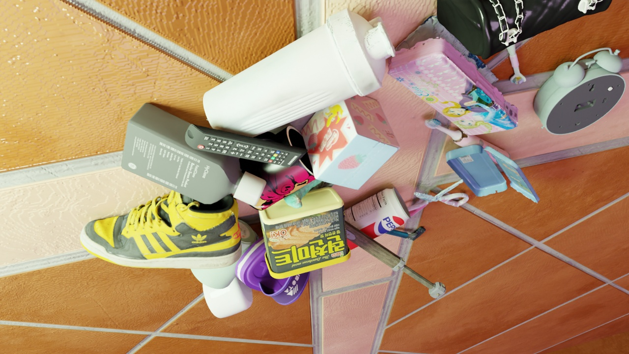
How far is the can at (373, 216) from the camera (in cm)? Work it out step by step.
Edges: (347, 221), (399, 194)
Physical size ≈ 10.7 cm
Apparent size = sqrt((399 - 347)^2 + (221 - 194)^2) = 59 px
Focal length ≈ 450 px
Distance from the camera = focal length * physical size / apparent size = 450 * 10.7 / 59 = 81.6 cm
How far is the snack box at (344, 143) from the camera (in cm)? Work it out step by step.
Edges: (310, 162), (391, 128)
Physical size ≈ 11.9 cm
Apparent size = sqrt((391 - 310)^2 + (162 - 128)^2) = 88 px
Distance from the camera = focal length * physical size / apparent size = 450 * 11.9 / 88 = 60.9 cm
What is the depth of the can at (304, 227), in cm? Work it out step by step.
Edges: (264, 242), (344, 220)
Physical size ≈ 12.9 cm
Apparent size = sqrt((344 - 264)^2 + (242 - 220)^2) = 83 px
Distance from the camera = focal length * physical size / apparent size = 450 * 12.9 / 83 = 69.9 cm
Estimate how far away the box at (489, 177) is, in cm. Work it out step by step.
Edges: (447, 152), (539, 200)
Physical size ≈ 18.0 cm
Apparent size = sqrt((539 - 447)^2 + (200 - 152)^2) = 104 px
Distance from the camera = focal length * physical size / apparent size = 450 * 18.0 / 104 = 77.9 cm
